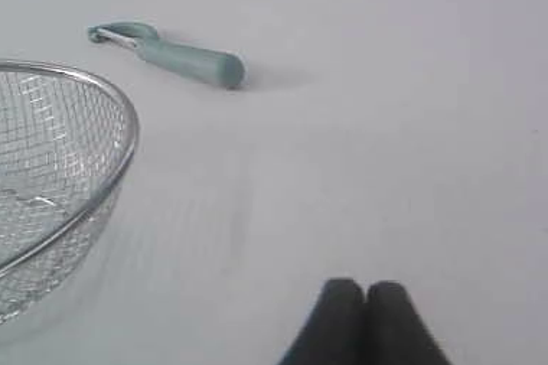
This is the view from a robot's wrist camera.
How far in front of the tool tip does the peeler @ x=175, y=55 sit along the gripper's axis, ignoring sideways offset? 409 millimeters.
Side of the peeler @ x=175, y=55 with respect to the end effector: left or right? Left.
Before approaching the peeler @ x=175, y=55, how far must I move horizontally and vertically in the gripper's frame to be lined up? 134 millimeters left and 46 millimeters down.
